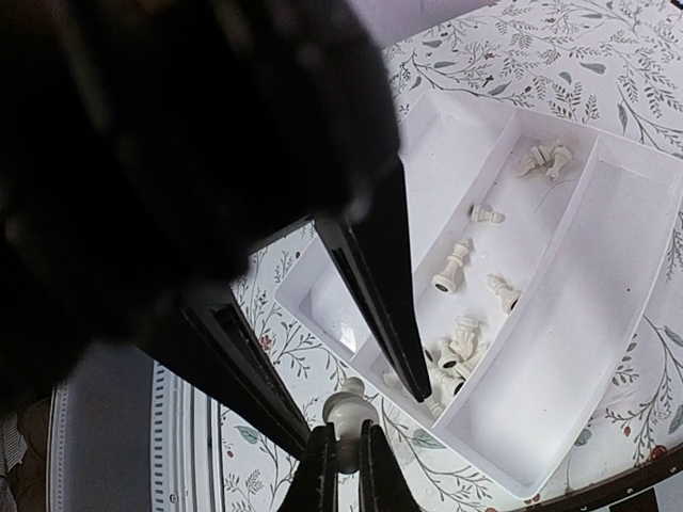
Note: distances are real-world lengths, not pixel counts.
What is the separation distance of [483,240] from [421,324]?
0.09 meters

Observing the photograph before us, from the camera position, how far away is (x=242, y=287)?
0.40 metres

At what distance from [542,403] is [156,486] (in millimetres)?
420

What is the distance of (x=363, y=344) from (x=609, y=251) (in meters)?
0.21

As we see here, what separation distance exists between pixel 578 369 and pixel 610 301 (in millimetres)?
55

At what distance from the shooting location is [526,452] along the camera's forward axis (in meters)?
0.20

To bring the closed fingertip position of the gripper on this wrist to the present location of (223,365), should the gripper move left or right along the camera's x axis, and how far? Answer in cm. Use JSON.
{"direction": "left", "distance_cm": 3.3}

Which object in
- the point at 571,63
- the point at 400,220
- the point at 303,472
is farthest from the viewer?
the point at 571,63

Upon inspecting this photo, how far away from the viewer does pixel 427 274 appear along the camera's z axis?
0.926 ft

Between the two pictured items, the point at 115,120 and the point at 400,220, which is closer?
the point at 115,120

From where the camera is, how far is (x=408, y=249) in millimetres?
99

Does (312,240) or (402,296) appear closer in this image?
(402,296)

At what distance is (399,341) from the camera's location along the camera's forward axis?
106 mm

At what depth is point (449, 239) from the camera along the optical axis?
0.28 metres

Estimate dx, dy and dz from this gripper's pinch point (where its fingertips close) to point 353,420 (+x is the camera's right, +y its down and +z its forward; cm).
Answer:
(0.2, -0.4, 0.4)

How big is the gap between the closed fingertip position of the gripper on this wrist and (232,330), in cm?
5.5

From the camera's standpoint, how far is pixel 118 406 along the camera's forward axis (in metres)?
0.43

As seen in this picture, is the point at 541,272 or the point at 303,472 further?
the point at 541,272

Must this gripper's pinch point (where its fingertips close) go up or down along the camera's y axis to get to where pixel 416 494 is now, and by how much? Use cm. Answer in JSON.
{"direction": "down", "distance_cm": 12.3}

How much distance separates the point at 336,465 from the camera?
0.281 feet

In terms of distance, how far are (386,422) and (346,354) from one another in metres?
0.07

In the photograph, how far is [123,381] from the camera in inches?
17.71

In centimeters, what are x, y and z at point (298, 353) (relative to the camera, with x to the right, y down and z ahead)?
(-4.1, 9.2, 32.7)

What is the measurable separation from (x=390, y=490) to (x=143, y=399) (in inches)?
18.35

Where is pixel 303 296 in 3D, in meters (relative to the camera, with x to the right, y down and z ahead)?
(-0.038, 0.041, 0.352)

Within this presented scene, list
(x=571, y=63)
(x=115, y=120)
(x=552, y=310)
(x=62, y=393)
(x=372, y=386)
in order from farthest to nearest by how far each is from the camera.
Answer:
1. (x=62, y=393)
2. (x=571, y=63)
3. (x=372, y=386)
4. (x=552, y=310)
5. (x=115, y=120)

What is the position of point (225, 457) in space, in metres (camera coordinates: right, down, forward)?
(-0.117, 0.203, 0.312)
